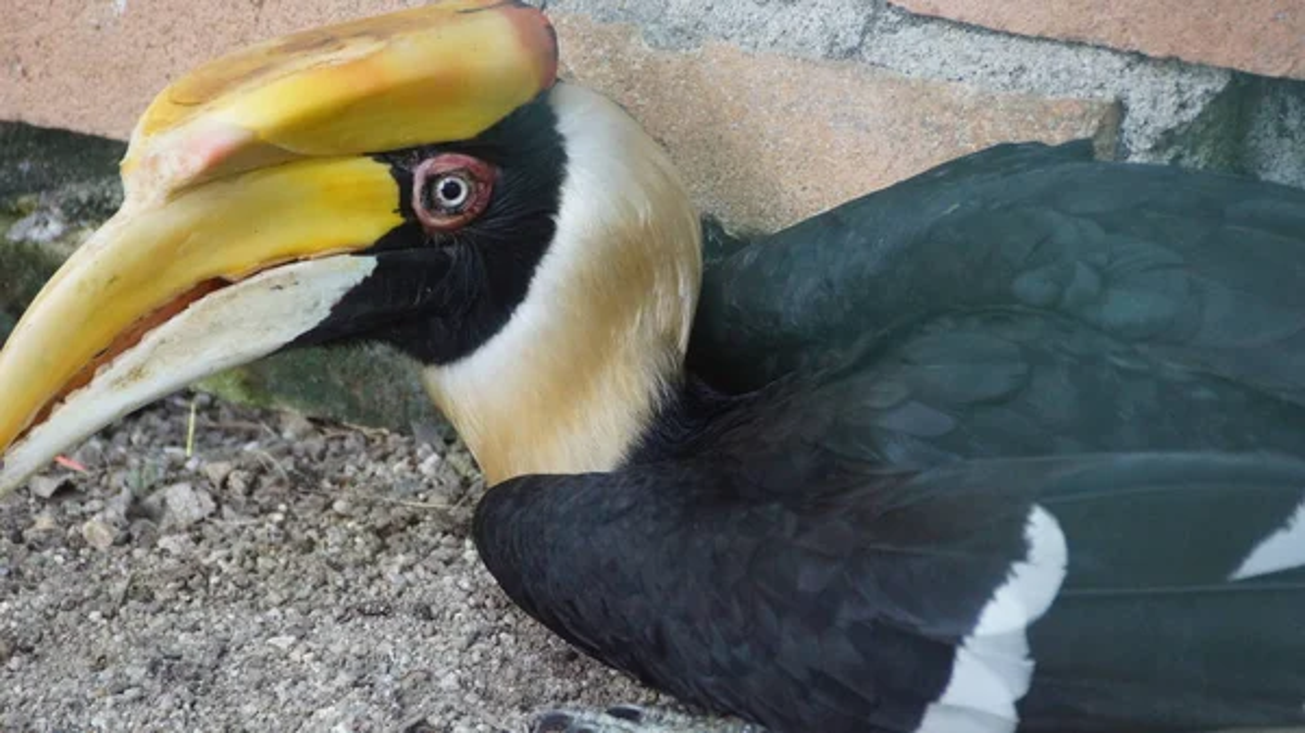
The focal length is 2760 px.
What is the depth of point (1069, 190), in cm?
100.8
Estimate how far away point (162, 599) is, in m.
1.119
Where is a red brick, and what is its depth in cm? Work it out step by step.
Location: (805, 122)
Opposite edges: (570, 75), (1110, 144)
Span in pixels = √((1110 - 570)² + (144 - 75)²) = 544 px
True span ≈ 22.5 cm
Depth = focal length · true span / span in pixels = 2760 · 22.5 / 544 = 114.2 cm
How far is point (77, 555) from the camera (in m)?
1.147
